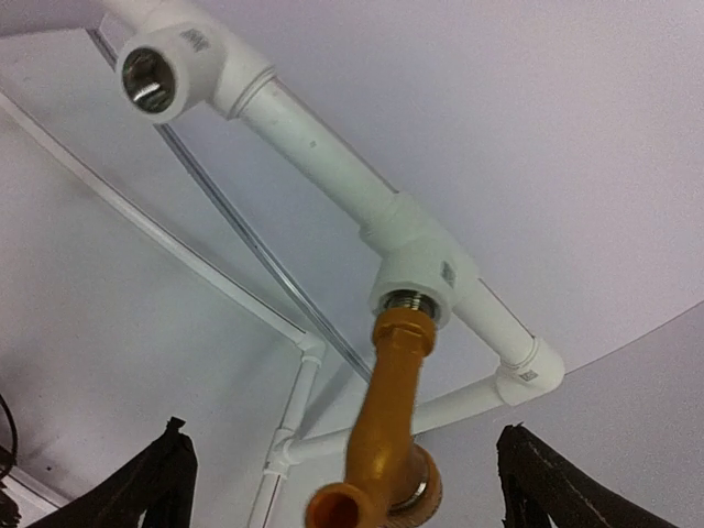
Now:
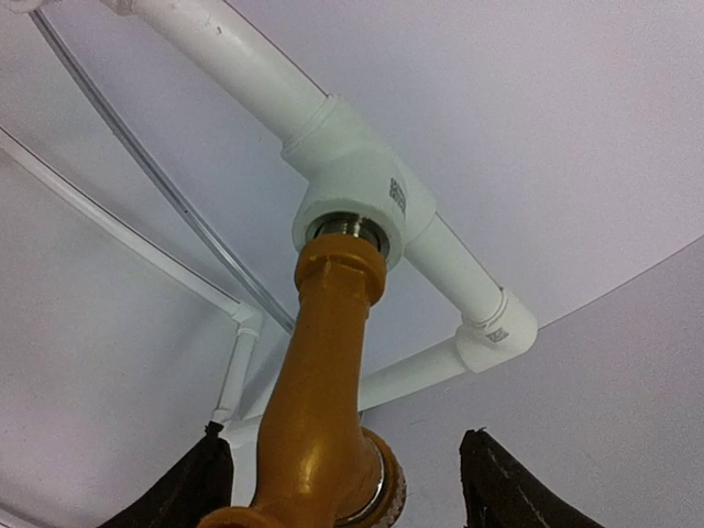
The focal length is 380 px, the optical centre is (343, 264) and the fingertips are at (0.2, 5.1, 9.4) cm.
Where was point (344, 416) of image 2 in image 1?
[403, 433]
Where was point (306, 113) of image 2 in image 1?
[380, 208]
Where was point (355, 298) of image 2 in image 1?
[414, 354]
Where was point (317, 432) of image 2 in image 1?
[385, 443]
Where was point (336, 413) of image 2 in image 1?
[398, 431]
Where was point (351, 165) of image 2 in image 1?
[413, 252]
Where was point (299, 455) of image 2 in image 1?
[374, 456]
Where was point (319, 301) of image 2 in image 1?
[389, 356]
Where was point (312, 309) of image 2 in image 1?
[385, 361]
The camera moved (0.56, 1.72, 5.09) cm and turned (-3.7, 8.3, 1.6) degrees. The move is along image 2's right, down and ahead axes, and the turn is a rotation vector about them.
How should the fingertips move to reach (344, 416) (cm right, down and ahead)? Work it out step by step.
In image 1: (403, 433)
Lens distortion: too large to triangulate
Estimated depth ≈ 8.7 cm
Right of the camera ≈ 0.0 cm
Down from the camera ≈ 3.7 cm
From the fingertips = (right, down, depth) − fingertips = (0.0, 3.7, 8.7) − (0.2, 5.1, 9.4) = (-0.2, -1.4, -0.7) cm
Between the fingers? maybe
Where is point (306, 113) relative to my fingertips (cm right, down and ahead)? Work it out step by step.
In image 1: (380, 208)
Lens distortion: too large to triangulate
Estimated depth ≈ 13.6 cm
Right of the camera ≈ -1.4 cm
Down from the camera ≈ -5.7 cm
From the fingertips = (right, down, depth) − fingertips = (-1.4, -5.7, 13.6) − (0.2, 5.1, 9.4) = (-1.6, -10.8, 4.2) cm
Between the fingers? no
